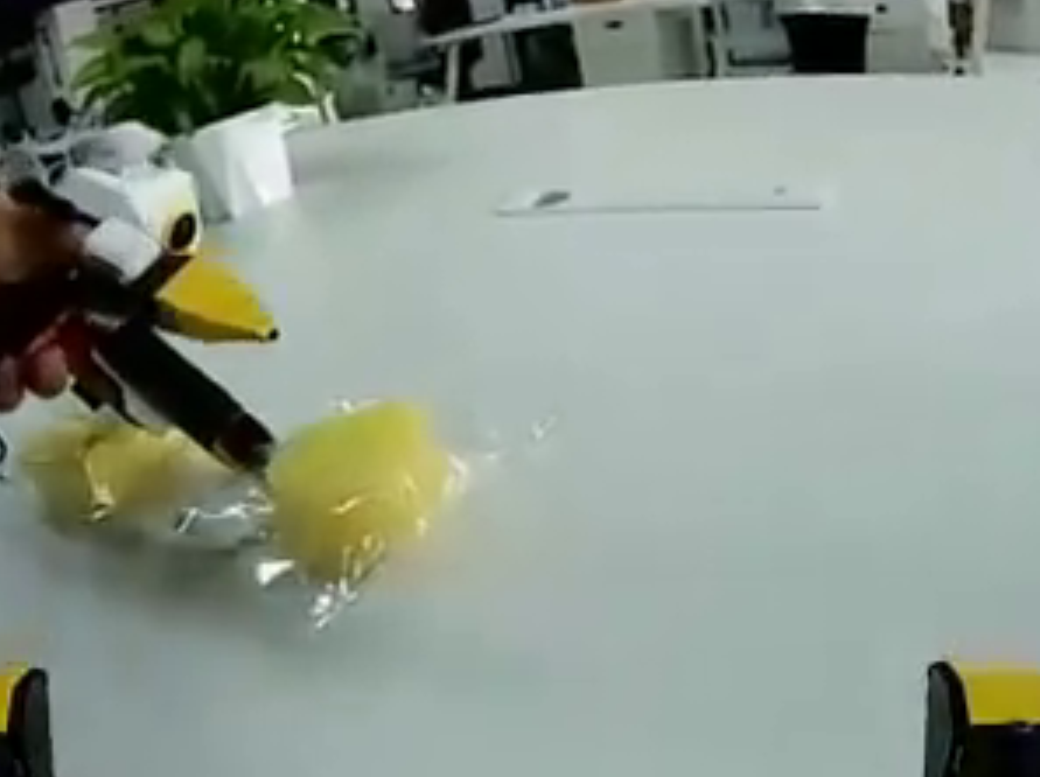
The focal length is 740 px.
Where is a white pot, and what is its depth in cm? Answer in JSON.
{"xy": [239, 159], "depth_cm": 86.4}
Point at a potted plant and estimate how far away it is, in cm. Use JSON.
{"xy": [197, 68], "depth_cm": 77.3}
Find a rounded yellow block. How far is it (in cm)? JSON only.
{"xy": [362, 481], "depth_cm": 29.3}
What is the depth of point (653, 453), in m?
0.327
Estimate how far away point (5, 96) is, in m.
5.179
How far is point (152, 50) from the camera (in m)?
0.782
